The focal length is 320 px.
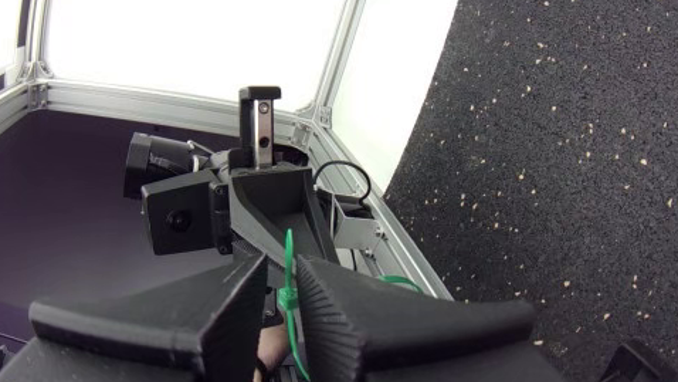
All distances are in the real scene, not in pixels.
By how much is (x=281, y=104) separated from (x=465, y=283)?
2.021 ft

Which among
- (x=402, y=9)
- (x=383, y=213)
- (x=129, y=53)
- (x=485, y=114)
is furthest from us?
(x=129, y=53)

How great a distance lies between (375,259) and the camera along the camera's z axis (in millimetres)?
474

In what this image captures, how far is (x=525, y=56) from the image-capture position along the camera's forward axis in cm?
28.6

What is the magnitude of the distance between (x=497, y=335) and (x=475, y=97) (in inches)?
14.49

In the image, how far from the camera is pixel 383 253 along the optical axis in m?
0.458

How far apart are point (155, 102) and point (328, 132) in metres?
0.411

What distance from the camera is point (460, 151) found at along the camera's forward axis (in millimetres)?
376

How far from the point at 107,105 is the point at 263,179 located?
26.22 inches

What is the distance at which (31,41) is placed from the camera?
419 mm

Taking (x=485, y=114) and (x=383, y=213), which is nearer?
(x=485, y=114)

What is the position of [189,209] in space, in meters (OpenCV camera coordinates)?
(-0.092, 0.012, 0.185)

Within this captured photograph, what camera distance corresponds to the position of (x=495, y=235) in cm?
31.4

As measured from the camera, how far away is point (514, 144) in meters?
0.303

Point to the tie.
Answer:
[294,298]

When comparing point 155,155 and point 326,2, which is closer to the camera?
point 155,155

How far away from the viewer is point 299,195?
18.2cm

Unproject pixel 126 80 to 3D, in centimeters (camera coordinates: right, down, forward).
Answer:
(-49.3, -26.3, 60.9)
